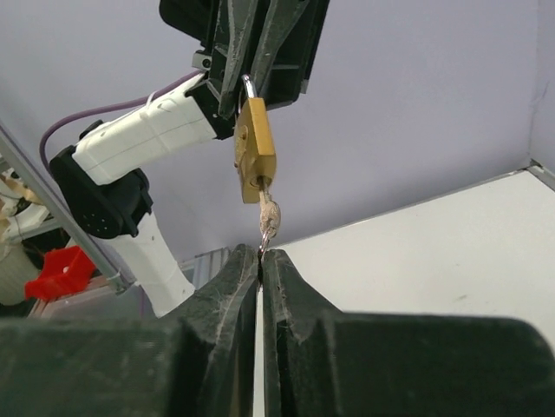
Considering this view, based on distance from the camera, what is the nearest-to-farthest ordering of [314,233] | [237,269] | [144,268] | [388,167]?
[237,269] < [144,268] < [388,167] < [314,233]

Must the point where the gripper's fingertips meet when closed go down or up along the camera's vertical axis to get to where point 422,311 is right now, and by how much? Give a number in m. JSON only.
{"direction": "down", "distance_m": 0.158}

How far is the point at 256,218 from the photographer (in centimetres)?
89.9

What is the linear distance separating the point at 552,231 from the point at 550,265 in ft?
0.28

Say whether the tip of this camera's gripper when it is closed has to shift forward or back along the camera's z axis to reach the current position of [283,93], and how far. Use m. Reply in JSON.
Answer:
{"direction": "forward", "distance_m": 0.088}

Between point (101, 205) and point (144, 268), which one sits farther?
point (144, 268)

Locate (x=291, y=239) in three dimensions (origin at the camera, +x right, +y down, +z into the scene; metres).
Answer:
(0.034, 0.074, 0.905)

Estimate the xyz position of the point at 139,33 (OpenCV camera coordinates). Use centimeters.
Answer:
(-24.1, -30.4, 63.9)

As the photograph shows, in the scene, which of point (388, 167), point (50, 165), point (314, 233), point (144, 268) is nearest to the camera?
point (50, 165)

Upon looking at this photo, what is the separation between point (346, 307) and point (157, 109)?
1.647 feet

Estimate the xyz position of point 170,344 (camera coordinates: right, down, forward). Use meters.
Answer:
(-0.011, 0.014, 0.037)

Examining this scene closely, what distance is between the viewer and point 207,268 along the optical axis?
906 millimetres

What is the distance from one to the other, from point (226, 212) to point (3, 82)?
50.4cm

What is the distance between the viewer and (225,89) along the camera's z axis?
17.8cm

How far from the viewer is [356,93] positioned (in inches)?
29.15

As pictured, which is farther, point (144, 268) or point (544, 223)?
point (544, 223)

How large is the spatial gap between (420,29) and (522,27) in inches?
7.63

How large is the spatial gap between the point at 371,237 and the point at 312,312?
763 millimetres

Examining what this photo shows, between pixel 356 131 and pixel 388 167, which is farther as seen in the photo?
pixel 388 167

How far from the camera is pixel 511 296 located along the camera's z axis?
612 millimetres

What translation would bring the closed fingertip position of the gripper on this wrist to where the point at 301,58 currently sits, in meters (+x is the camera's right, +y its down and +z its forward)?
(0.021, -0.111, 0.084)

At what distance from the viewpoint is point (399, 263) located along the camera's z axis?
739 mm

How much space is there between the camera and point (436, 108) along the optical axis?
0.77 meters

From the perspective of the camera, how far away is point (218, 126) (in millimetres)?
365

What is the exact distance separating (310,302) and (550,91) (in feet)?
2.81

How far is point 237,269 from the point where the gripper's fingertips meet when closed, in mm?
38

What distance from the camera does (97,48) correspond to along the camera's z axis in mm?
647
